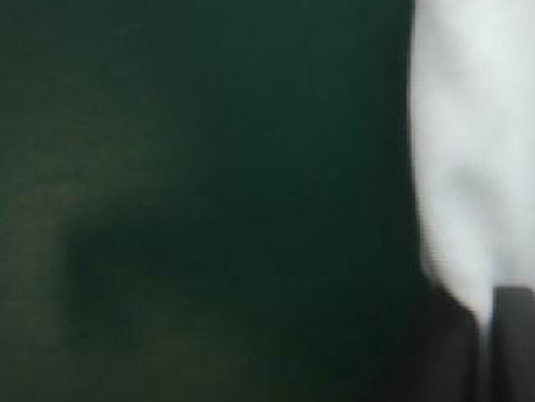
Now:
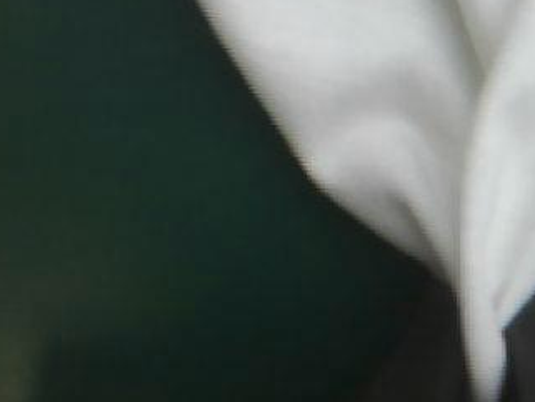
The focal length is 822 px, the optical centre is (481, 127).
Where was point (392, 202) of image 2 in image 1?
moved
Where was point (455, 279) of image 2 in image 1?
moved
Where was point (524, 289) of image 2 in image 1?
moved
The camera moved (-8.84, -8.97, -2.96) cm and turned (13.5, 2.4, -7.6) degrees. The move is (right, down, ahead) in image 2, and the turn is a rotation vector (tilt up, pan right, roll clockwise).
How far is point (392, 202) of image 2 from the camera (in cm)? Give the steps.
In image 1: it moved, so can't triangulate
Depth by eye ≈ 11.3 cm
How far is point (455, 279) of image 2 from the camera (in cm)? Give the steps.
In image 1: it moved, so can't triangulate
Depth by eye ≈ 10.8 cm
